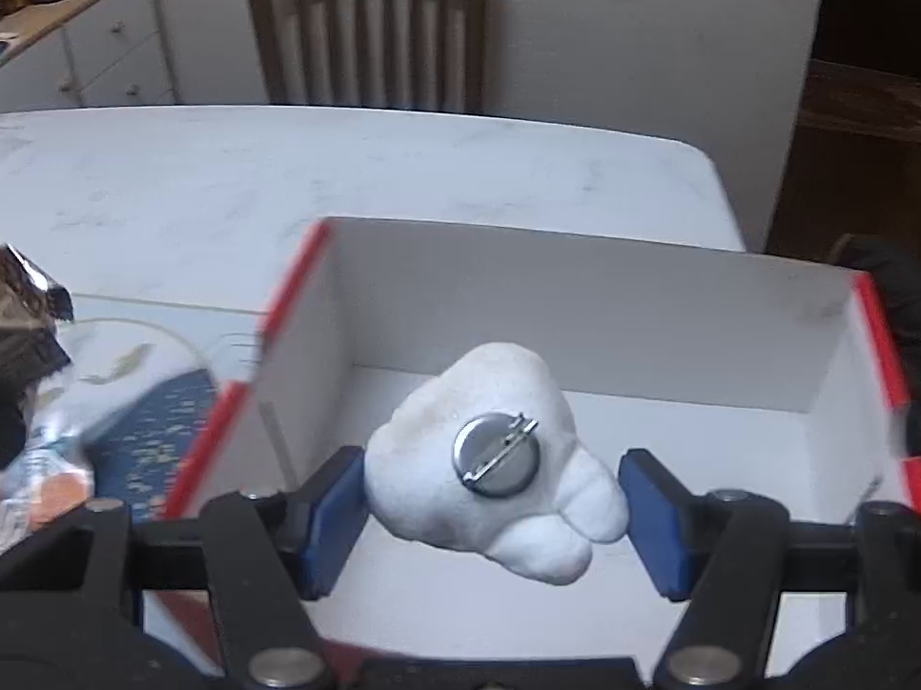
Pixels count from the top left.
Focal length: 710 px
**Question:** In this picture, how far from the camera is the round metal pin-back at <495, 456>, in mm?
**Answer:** 138

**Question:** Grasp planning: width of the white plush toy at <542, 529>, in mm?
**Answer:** 40

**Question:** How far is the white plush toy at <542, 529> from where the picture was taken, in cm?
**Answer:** 13.8

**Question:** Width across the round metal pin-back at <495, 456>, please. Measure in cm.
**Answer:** 1.7

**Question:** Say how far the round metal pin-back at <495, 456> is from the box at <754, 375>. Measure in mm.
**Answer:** 281

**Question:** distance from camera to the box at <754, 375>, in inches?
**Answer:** 14.9

